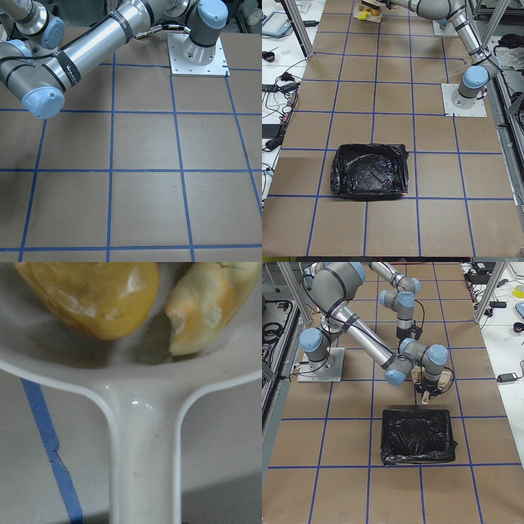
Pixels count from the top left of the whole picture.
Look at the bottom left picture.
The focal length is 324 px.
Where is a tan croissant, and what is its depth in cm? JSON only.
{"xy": [208, 299], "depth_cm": 15.8}
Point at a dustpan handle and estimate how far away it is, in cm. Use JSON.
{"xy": [144, 470], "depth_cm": 13.9}
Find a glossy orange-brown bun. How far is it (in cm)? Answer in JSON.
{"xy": [90, 291], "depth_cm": 14.5}
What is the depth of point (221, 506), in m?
0.218
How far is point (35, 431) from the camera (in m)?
0.206
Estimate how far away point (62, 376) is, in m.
0.150
